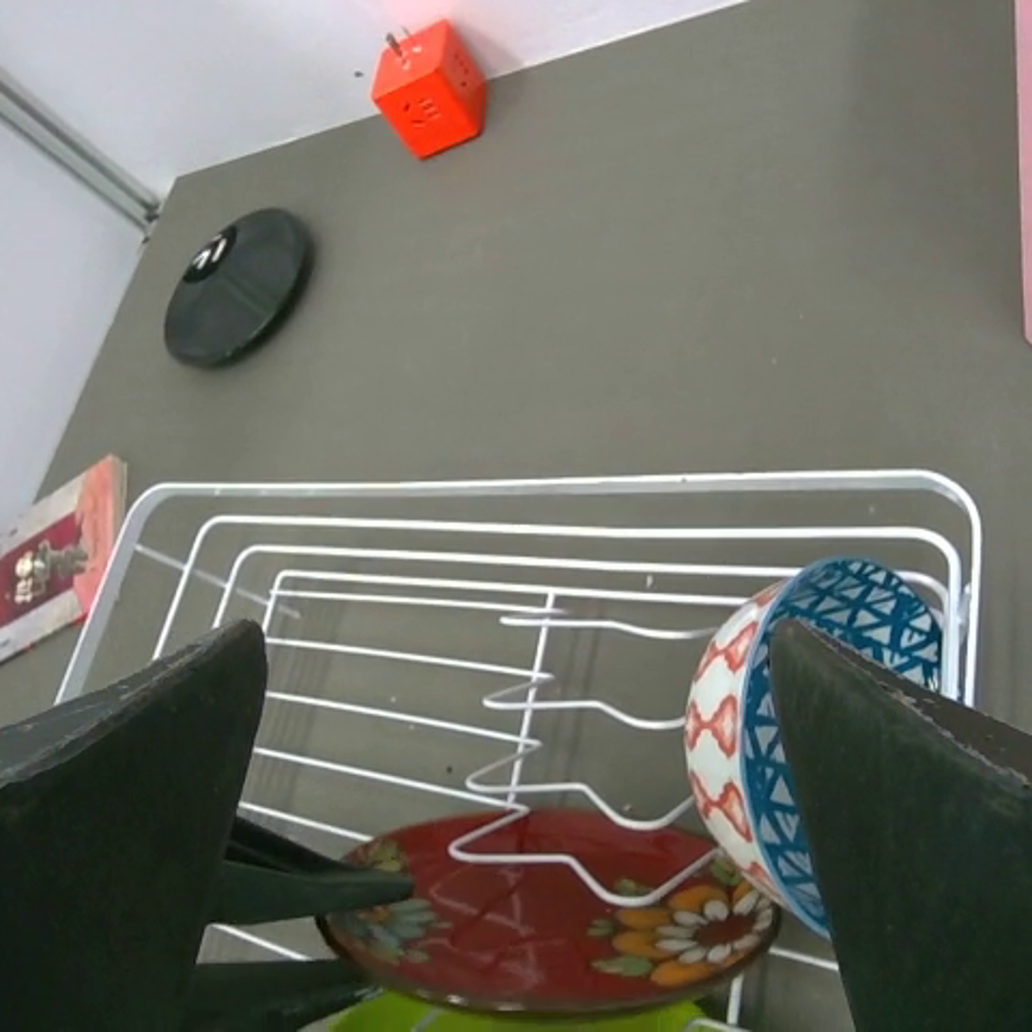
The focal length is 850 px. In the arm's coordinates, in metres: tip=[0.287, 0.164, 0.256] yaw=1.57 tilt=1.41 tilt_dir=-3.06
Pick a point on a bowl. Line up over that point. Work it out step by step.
Bowl: pixel (719, 727)
Going straight down, the gripper lands at: (715, 773)
Offset right in the picture ≈ 0.003 m
Offset up in the picture ≈ 0.012 m
Picture right, in the arm's axes = (cos(yaw), sin(yaw)) = (cos(1.57), sin(1.57)) = (0.001, 1.000)
Picture up, in the arm's axes = (-sin(yaw), cos(yaw)) = (-1.000, 0.001)
Move = offset right × picture right + offset up × picture up = 0.003 × (0.001, 1.000) + 0.012 × (-1.000, 0.001) = (-0.012, 0.003) m
Goal = tip + move = (0.287, 0.164) + (-0.012, 0.003) = (0.275, 0.167) m
Distance to move = √((-0.012)² + 0.003²) = 0.012 m
Lined up already (within 0.02 m)? 0.012 < 0.02, so yes
